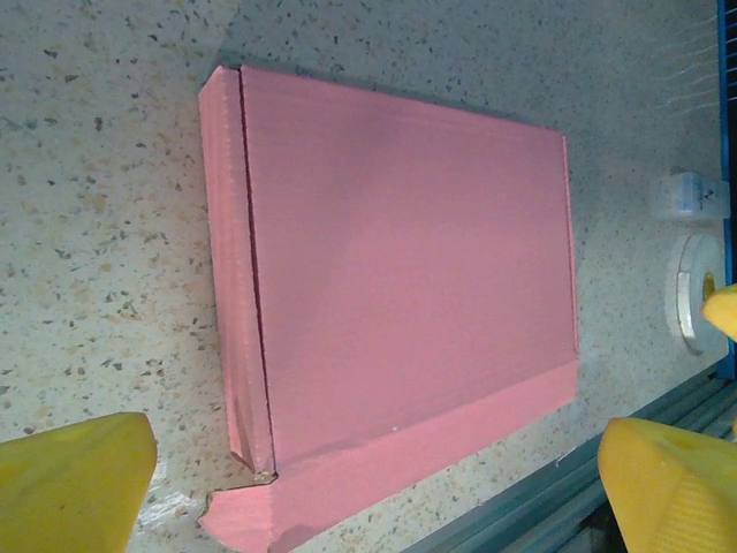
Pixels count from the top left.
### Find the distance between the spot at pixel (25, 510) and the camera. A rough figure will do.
I'd estimate 6 centimeters.

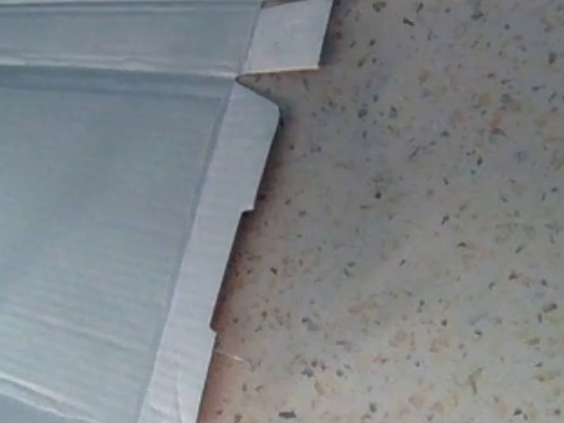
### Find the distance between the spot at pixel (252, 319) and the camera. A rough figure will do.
I'd estimate 23 centimeters.

